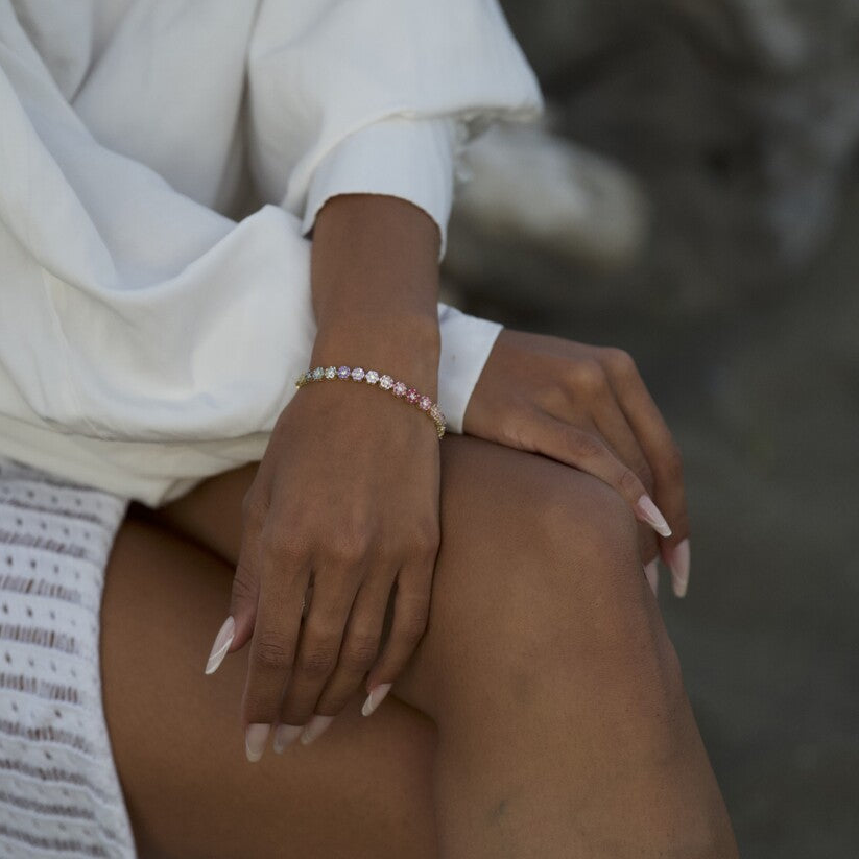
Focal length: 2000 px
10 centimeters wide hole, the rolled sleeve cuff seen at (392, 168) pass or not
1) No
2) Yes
2

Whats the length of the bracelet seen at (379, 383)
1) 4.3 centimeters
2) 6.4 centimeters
2

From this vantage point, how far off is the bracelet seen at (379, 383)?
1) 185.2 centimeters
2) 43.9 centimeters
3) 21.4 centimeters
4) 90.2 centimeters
4

